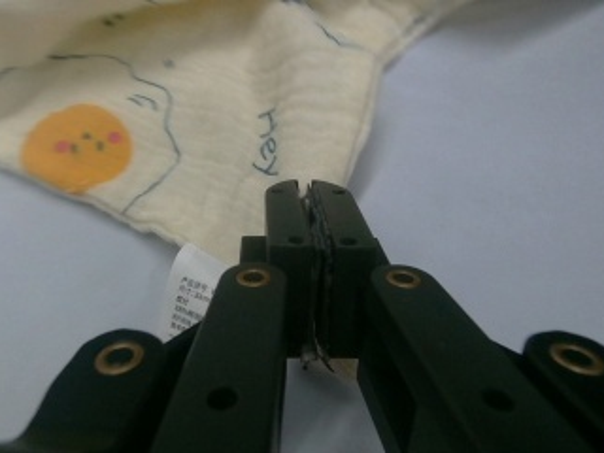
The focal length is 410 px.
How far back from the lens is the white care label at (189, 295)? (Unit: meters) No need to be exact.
roughly 0.09 m
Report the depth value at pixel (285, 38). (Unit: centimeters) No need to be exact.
roughly 13 cm
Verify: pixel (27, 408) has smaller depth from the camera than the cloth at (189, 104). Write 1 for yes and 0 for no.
1
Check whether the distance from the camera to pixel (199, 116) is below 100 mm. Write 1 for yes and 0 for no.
0
